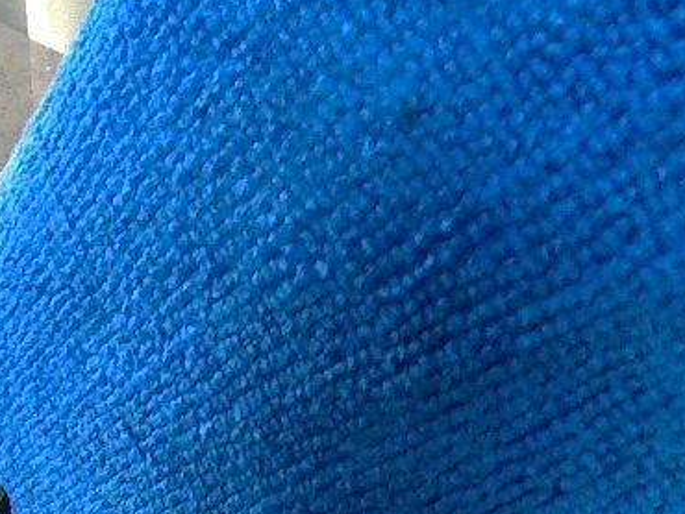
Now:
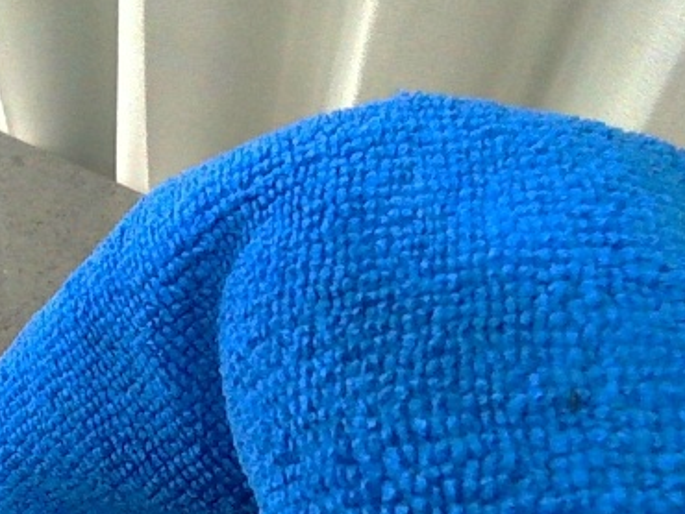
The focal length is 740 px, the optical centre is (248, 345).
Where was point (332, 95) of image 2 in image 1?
hidden
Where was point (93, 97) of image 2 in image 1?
hidden
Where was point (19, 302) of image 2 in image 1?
hidden
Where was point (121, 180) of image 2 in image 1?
hidden
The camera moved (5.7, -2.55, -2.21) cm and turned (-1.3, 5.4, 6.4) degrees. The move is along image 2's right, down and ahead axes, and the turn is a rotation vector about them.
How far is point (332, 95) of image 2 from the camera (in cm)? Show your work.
Match in image 1: hidden, so can't triangulate
Depth ≈ 47.9 cm
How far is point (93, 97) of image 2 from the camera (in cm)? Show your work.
Match in image 1: hidden, so can't triangulate
Depth ≈ 62.9 cm
